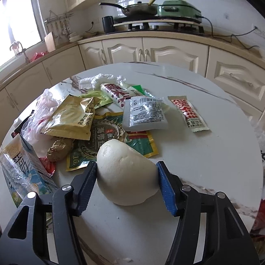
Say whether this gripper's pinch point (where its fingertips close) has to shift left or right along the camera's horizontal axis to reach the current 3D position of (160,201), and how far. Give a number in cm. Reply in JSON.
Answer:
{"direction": "right", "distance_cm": 3.6}

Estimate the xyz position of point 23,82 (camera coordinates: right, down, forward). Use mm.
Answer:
(-1001, -467, 767)

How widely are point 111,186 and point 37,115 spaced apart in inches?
7.11

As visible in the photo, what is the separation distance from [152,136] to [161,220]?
0.344ft

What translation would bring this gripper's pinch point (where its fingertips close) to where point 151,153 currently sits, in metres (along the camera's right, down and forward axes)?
(0.030, -0.010, 0.021)

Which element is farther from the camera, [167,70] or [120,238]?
[167,70]

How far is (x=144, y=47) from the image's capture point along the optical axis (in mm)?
681

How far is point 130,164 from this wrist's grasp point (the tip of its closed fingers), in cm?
3.5

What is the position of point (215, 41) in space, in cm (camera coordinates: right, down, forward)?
(40.7, -42.9, 38.7)

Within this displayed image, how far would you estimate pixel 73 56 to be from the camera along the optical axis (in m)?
1.069

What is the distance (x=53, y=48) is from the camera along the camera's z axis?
96.1cm

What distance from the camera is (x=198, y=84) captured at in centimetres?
25.5

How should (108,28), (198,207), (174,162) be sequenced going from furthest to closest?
(108,28)
(174,162)
(198,207)

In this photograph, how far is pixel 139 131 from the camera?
0.171 metres

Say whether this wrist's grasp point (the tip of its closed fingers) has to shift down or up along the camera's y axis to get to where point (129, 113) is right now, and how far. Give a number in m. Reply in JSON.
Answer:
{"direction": "up", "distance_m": 0.063}

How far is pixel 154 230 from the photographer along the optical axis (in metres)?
0.093

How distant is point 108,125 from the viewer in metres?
0.186

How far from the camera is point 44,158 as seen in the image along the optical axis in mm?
146

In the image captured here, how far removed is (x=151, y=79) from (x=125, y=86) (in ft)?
0.257

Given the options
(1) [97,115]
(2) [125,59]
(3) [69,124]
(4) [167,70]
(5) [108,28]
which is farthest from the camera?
(5) [108,28]

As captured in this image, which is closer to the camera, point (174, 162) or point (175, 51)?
point (174, 162)

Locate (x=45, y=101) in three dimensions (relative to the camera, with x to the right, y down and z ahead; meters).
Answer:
(-0.163, -0.060, 0.193)

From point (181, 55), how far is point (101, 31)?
1.467 m

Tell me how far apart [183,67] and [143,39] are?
0.303m

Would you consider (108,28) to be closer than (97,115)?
No

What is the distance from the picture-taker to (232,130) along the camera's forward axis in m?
0.159
